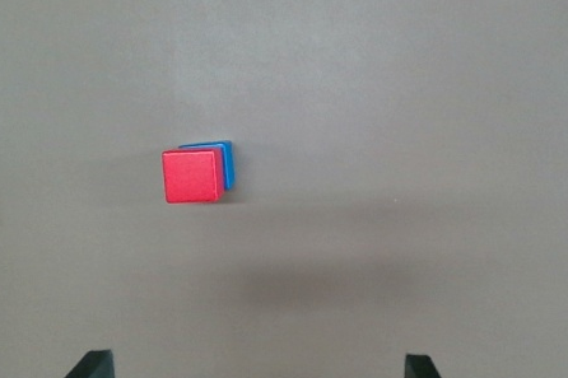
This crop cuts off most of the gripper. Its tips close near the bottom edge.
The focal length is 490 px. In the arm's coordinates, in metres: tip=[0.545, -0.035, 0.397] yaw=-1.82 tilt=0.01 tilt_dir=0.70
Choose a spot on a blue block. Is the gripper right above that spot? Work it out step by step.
Blue block: at (229, 167)
Spot straight below the gripper: (285, 198)
Offset right in the picture ≈ -0.058 m
Offset up in the picture ≈ 0.038 m
Picture right, in the arm's axes = (cos(yaw), sin(yaw)) = (cos(-1.82), sin(-1.82)) = (-0.247, -0.969)
Picture up, in the arm's axes = (-sin(yaw), cos(yaw)) = (0.969, -0.247)
Move = offset right × picture right + offset up × picture up = -0.058 × (-0.247, -0.969) + 0.038 × (0.969, -0.247) = (0.051, 0.047) m
New position = tip + move = (0.545, -0.035) + (0.051, 0.047) = (0.596, 0.012) m
Distance to move = √(0.051² + 0.047²) = 0.069 m
Lined up (within 0.02 m)? 0.069 ≥ 0.02, so no
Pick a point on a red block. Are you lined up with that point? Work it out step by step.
Red block: at (192, 171)
Spot straight below the gripper: (285, 198)
Offset right in the picture ≈ -0.083 m
Offset up in the picture ≈ 0.040 m
Picture right, in the arm's axes = (cos(yaw), sin(yaw)) = (cos(-1.82), sin(-1.82)) = (-0.247, -0.969)
Picture up, in the arm's axes = (-sin(yaw), cos(yaw)) = (0.969, -0.247)
Move = offset right × picture right + offset up × picture up = -0.083 × (-0.247, -0.969) + 0.040 × (0.969, -0.247) = (0.059, 0.071) m
New position = tip + move = (0.545, -0.035) + (0.059, 0.071) = (0.604, 0.036) m
Distance to move = √(0.059² + 0.071²) = 0.092 m
Lined up (within 0.02 m)? 0.092 ≥ 0.02, so no
